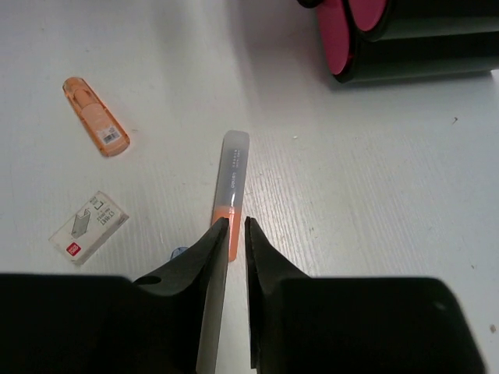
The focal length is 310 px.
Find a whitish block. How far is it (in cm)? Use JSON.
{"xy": [88, 228], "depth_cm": 24.5}
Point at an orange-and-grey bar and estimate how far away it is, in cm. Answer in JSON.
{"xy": [232, 175], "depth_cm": 28.3}
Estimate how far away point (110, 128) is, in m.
0.269
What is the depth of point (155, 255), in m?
0.260
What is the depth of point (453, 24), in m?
0.228
